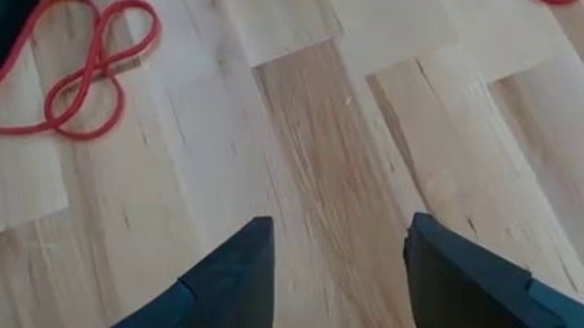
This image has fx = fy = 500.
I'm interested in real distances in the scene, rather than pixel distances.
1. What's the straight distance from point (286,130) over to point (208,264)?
13.1 centimeters
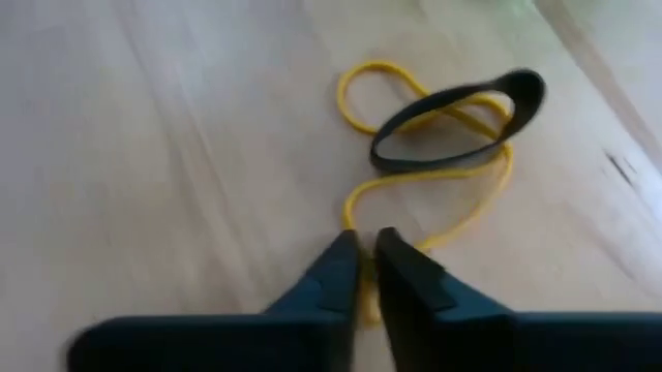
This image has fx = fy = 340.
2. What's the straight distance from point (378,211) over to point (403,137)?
2.1 centimeters
